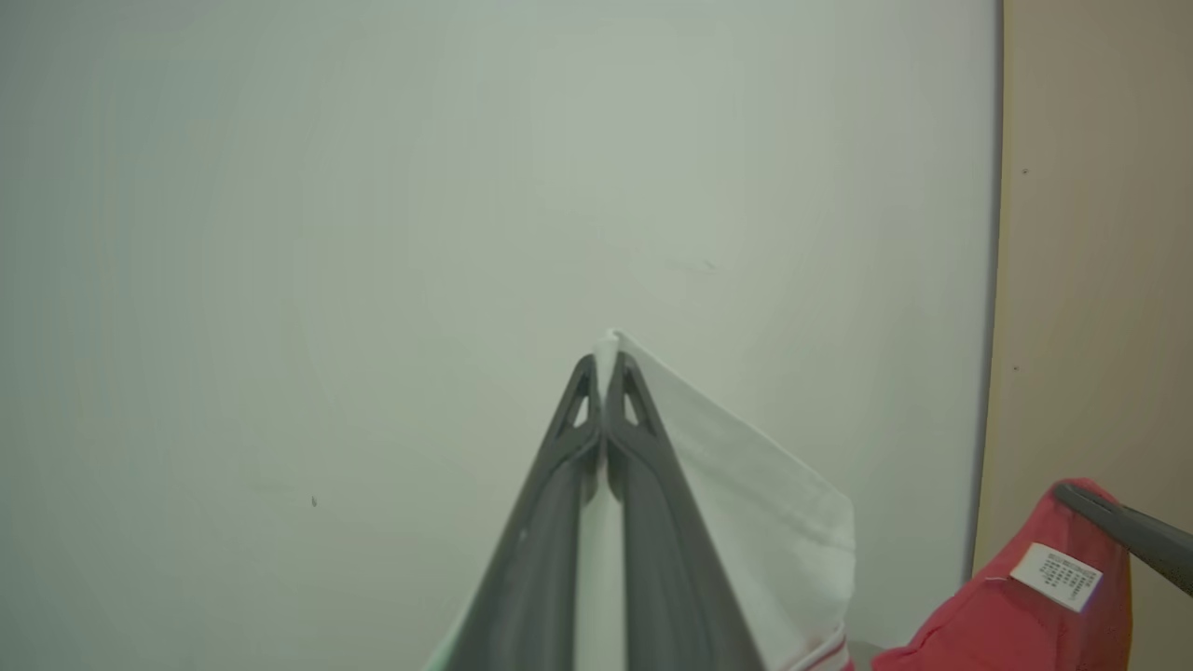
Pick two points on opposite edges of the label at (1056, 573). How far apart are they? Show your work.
Actual size ~ 2.4 cm
Opposite edges: (1045, 595), (1067, 555)
Apparent size = sqrt((1067 - 1045)**2 + (595 - 555)**2) = 46 px
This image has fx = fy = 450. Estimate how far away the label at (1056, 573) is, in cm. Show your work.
Distance = focal length * actual size / apparent size = 450 * 2.4 / 46 = 23.5 cm
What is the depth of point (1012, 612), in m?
0.23
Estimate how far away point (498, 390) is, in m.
0.46
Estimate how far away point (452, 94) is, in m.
0.41
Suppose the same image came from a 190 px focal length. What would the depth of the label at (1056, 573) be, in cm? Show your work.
Distance = focal length * actual size / apparent size = 190 * 2.4 / 46 = 9.9 cm
